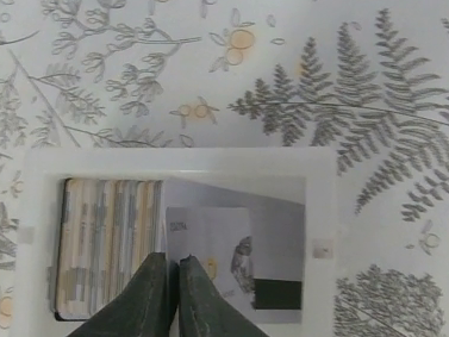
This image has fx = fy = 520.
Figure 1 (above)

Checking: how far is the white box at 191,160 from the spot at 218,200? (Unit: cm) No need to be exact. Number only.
2

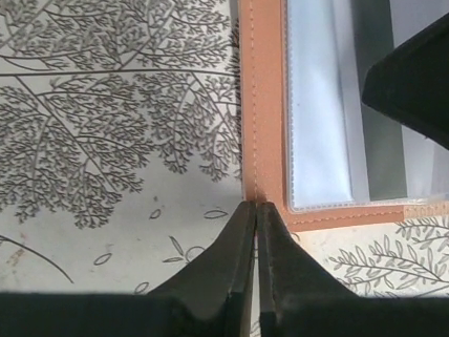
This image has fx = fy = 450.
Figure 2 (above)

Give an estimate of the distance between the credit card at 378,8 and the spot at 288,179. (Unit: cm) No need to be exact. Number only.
6

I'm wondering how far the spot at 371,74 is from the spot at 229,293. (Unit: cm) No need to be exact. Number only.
8

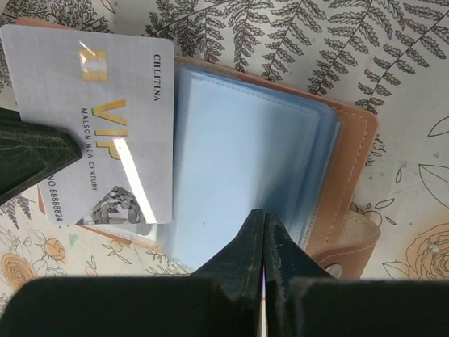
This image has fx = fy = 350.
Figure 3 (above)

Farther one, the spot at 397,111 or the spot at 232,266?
spot at 397,111

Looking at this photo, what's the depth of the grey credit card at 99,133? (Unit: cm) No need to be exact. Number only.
15

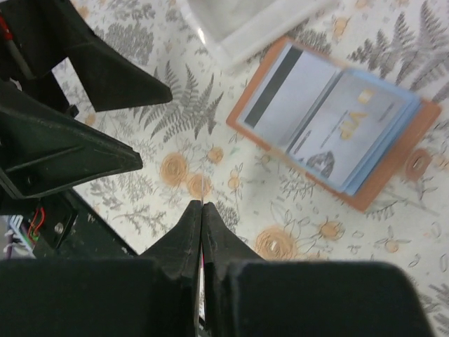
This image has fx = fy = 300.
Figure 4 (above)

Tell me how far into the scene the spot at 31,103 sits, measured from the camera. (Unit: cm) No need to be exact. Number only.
16

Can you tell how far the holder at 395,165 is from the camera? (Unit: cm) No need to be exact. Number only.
26

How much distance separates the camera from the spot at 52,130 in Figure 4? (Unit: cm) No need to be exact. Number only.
17

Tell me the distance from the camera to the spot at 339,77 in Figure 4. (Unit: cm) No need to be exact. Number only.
28

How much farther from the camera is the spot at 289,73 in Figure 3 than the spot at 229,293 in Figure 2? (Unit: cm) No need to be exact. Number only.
6

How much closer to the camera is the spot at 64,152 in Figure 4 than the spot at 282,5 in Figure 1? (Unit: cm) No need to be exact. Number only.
11

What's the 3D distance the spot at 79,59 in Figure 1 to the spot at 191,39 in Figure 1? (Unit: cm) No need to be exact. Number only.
7

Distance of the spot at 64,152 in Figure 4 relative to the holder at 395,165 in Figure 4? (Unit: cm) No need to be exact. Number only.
25

